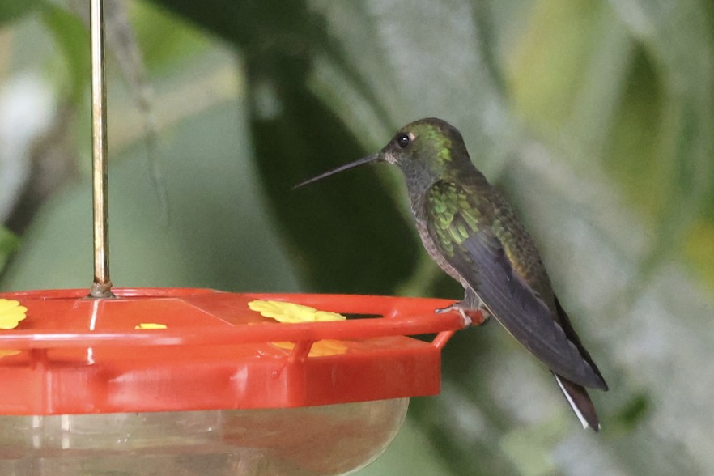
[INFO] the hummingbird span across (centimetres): 3.5
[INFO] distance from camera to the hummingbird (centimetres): 51.8
